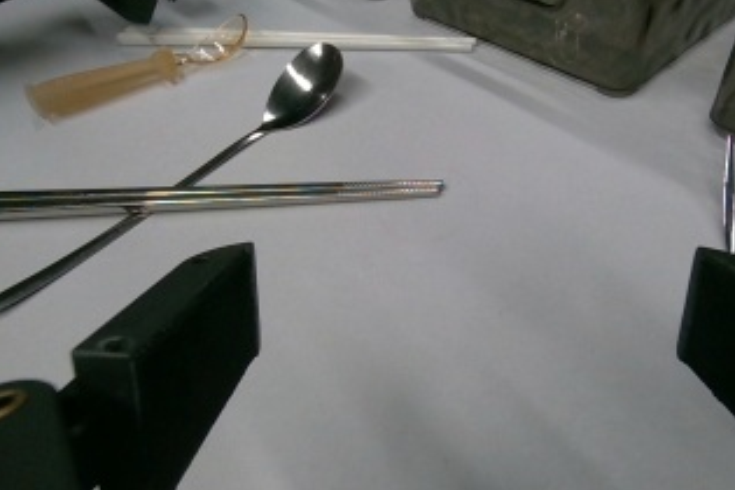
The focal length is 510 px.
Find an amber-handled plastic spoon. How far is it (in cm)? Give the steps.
Pixel: (73, 94)
Edge pixels: (36, 107), (243, 36)
Size in the image = √((243 - 36)² + (107 - 36)²) = 219 px
Real size ≈ 12.3 cm
Depth = focal length · real size / size in the image = 510 · 12.3 / 219 = 28.6 cm
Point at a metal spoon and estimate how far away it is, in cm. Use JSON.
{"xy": [302, 92], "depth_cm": 24.3}
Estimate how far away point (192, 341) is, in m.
0.068
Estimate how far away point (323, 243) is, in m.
0.193
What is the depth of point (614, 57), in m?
0.208
